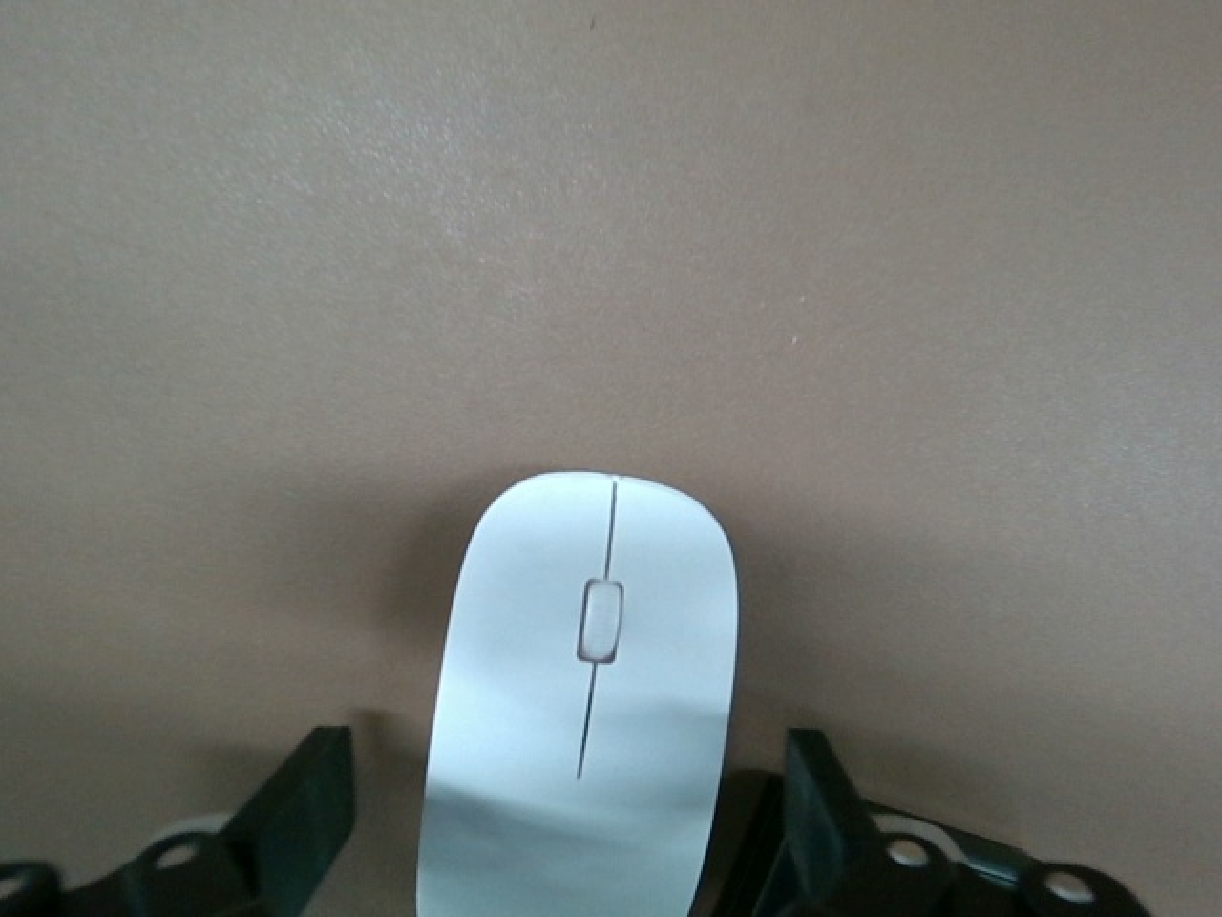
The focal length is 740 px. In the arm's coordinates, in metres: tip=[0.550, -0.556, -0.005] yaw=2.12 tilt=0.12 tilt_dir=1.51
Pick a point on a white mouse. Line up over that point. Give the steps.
White mouse: pixel (581, 707)
Where the gripper would land: (570, 746)
Error right in the picture ≈ 0.002 m
Error up in the picture ≈ 0.016 m
Picture right, in the arm's axes = (cos(yaw), sin(yaw)) = (cos(2.12), sin(2.12)) = (-0.522, 0.853)
Picture up, in the arm's axes = (-sin(yaw), cos(yaw)) = (-0.853, -0.522)
Move = error right * picture right + error up * picture up = 0.002 * (-0.522, 0.853) + 0.016 * (-0.853, -0.522) = (-0.015, -0.007) m
Target = tip + move = (0.550, -0.556) + (-0.015, -0.007) = (0.535, -0.563) m
Distance to move = sqrt((-0.015)^2 + (-0.007)^2) = 0.017 m
Already lined up (within 0.02 m)? 0.017 < 0.02, so yes
